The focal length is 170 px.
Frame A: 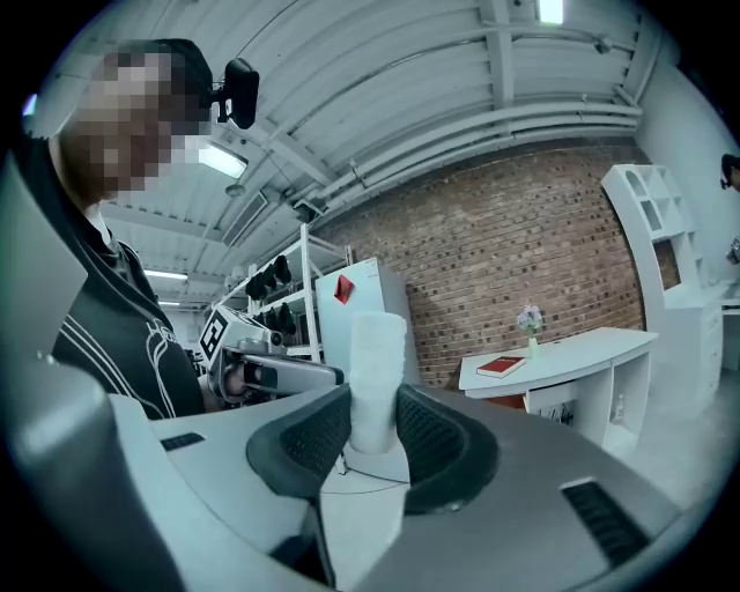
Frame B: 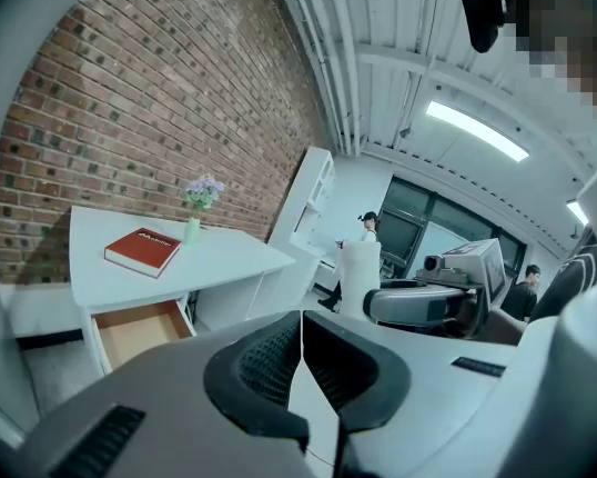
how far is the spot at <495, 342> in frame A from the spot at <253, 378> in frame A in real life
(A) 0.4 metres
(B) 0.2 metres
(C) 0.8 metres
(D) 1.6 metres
(D) 1.6 metres
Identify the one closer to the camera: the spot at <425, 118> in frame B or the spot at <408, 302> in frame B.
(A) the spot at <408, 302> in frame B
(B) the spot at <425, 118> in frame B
(A) the spot at <408, 302> in frame B
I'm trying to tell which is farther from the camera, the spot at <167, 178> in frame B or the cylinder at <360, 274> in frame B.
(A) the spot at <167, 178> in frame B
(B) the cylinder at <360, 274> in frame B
(A) the spot at <167, 178> in frame B
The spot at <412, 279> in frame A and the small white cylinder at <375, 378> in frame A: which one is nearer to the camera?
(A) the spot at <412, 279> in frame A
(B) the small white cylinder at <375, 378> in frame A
(B) the small white cylinder at <375, 378> in frame A
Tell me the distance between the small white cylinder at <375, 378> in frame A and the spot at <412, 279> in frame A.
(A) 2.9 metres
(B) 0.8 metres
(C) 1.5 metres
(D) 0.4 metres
(C) 1.5 metres
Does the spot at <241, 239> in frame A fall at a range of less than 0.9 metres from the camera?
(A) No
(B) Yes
(A) No
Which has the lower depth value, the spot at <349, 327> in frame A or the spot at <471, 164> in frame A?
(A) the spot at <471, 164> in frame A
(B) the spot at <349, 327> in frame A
(B) the spot at <349, 327> in frame A
